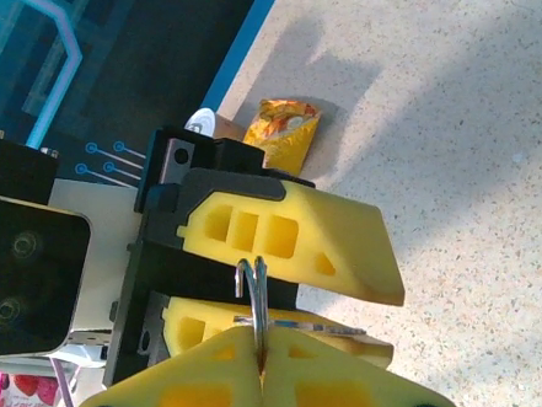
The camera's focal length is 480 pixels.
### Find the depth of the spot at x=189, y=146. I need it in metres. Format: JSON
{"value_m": 0.181}

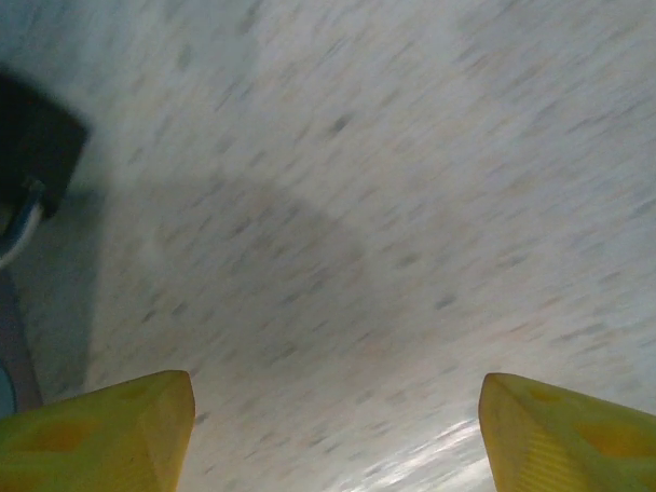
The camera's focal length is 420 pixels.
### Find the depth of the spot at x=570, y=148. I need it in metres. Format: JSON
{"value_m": 0.130}

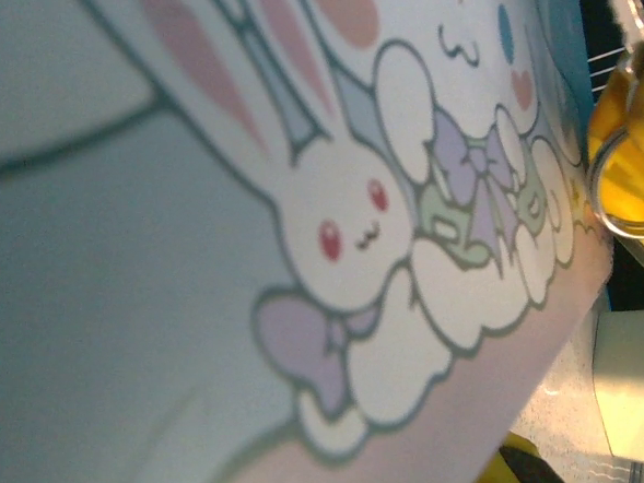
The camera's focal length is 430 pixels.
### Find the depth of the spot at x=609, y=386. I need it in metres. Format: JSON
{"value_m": 0.393}

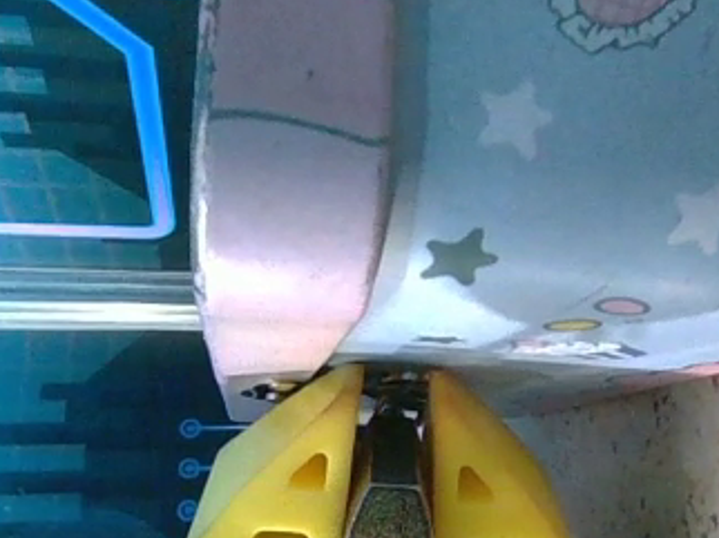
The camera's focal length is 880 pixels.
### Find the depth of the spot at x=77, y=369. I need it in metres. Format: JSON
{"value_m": 0.793}

